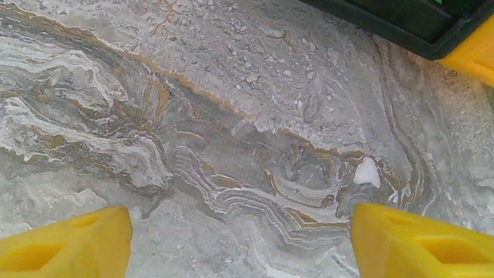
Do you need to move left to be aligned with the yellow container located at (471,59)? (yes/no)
No.
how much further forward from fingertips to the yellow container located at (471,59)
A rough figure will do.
11 cm.
